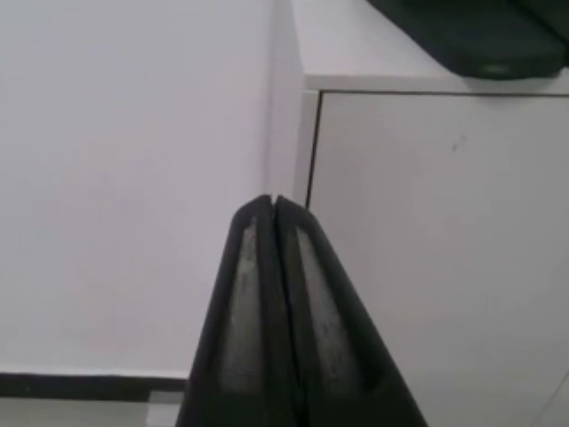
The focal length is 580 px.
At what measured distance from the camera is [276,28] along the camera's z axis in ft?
1.728

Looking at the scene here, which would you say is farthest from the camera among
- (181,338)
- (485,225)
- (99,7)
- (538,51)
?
(181,338)

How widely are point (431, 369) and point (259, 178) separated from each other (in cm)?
29.8

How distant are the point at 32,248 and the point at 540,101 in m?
0.617

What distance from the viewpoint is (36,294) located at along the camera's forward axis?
2.500 feet

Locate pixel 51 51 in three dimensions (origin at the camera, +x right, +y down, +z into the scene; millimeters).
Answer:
(-236, -162, 556)

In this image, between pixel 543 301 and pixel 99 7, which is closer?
pixel 543 301

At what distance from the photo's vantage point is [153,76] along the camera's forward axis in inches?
22.87

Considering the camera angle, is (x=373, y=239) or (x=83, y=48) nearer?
(x=373, y=239)

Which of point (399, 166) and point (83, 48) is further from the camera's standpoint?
point (83, 48)

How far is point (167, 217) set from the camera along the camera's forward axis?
0.694m

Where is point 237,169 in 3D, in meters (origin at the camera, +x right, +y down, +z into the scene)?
(-0.058, -0.050, 0.658)

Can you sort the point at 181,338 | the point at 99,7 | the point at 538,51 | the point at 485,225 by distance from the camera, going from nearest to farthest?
1. the point at 538,51
2. the point at 485,225
3. the point at 99,7
4. the point at 181,338

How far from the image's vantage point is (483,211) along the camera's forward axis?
36.8cm

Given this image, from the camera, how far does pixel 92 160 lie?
25.02 inches

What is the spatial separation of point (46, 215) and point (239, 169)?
0.249 m

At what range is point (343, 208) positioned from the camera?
13.87 inches

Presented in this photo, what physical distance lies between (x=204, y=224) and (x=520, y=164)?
431 millimetres

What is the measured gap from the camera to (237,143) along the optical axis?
25.04 inches

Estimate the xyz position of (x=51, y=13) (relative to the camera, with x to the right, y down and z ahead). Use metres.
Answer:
(-0.226, -0.192, 0.532)

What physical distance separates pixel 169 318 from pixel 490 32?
0.618 metres

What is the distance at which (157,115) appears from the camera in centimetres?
60.7

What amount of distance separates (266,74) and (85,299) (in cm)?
41.7
